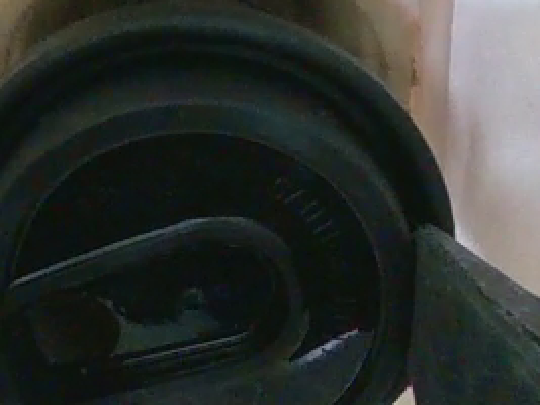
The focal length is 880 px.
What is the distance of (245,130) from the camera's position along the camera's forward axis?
12.8 cm

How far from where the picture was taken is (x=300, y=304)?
138 millimetres

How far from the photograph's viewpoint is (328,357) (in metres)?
0.144

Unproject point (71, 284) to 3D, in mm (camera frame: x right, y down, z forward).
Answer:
(-31, 13, 135)

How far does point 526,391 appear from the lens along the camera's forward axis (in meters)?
0.091

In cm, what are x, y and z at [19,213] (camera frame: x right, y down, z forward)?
(-3.8, 0.2, 12.9)

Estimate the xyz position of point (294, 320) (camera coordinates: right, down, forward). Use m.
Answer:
(0.003, 0.018, 0.138)

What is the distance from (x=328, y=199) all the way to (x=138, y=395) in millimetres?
44

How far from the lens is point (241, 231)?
0.133 metres

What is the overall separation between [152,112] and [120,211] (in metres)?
0.018

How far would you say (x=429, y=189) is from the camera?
143 millimetres

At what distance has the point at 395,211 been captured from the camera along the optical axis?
136 millimetres

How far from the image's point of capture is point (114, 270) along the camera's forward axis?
0.444 ft

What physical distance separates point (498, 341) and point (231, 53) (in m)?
0.061

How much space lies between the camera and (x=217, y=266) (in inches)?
5.45
